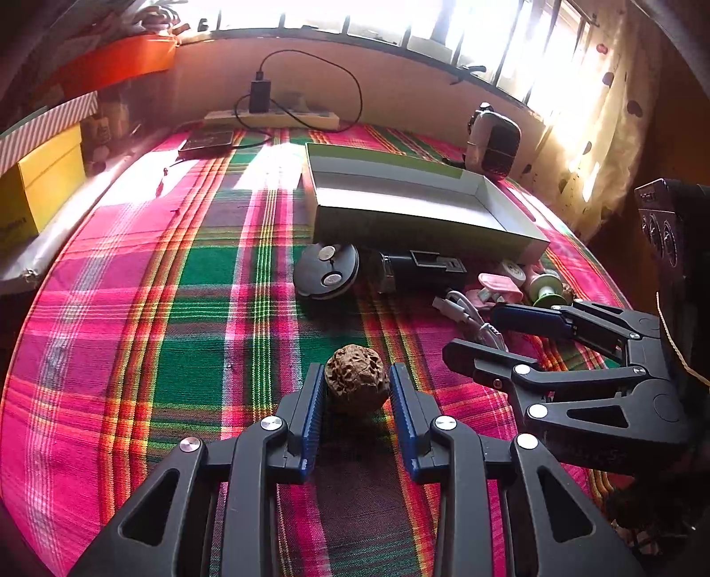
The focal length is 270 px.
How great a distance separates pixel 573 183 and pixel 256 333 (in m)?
1.00

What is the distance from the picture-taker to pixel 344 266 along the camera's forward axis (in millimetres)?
154

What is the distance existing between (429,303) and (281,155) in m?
0.27

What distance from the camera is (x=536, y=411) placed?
7.5 cm

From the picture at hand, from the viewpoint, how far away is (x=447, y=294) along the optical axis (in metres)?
0.17

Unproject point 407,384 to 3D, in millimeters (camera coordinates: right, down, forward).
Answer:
(20, 32, 100)

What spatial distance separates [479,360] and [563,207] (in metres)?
0.95

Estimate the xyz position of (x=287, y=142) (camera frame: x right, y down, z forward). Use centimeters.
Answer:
(-10.1, -23.8, 35.0)

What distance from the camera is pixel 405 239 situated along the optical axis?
196 mm

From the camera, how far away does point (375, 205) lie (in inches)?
9.97

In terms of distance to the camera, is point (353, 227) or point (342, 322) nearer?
point (342, 322)

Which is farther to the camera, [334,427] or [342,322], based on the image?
[342,322]

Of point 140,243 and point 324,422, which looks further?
point 140,243

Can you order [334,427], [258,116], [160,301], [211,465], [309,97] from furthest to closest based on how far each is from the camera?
[309,97]
[258,116]
[160,301]
[334,427]
[211,465]

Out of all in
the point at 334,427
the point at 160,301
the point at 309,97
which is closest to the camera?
the point at 334,427

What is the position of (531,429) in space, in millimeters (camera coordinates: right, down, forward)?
(61, 44, 73)

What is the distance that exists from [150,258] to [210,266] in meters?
0.05

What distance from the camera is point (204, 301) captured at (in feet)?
0.47

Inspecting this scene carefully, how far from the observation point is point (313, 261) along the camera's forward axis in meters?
0.16

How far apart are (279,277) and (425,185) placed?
24.2cm

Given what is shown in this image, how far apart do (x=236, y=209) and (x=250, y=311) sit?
0.373 feet

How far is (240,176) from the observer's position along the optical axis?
253 mm

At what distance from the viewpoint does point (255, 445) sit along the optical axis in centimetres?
6.6
